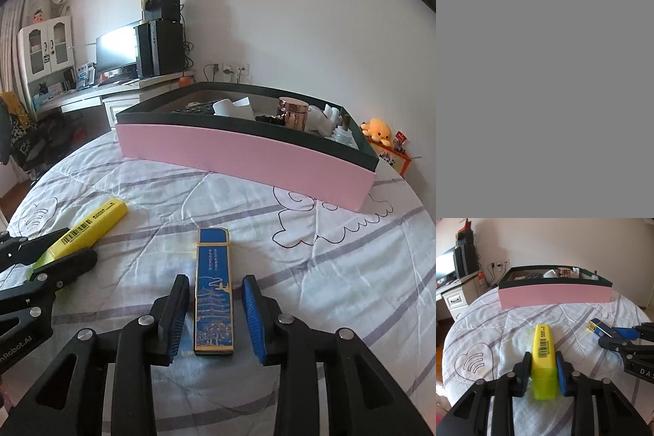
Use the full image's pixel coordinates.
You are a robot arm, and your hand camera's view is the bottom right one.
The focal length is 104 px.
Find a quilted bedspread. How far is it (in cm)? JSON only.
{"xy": [494, 327], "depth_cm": 16.0}
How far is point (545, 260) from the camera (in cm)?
108.5
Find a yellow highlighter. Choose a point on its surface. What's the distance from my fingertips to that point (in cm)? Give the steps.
Where the fingertips would meet: at (541, 355), depth ~ 13.1 cm
Yellow highlighter: at (543, 345), depth ~ 11.8 cm
Forward = object depth - fingertip depth = 11.8 - 13.1 = -1.3 cm
Right of the fingertips ~ 0.2 cm
Down from the fingertips ~ -1.5 cm
Distance = sqrt(forward**2 + right**2 + down**2) = sqrt((-1.3)**2 + 0.2**2 + (-1.5)**2) = 2.0 cm
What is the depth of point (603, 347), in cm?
12.5
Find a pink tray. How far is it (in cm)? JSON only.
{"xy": [554, 296], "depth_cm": 21.2}
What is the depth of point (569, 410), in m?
0.07
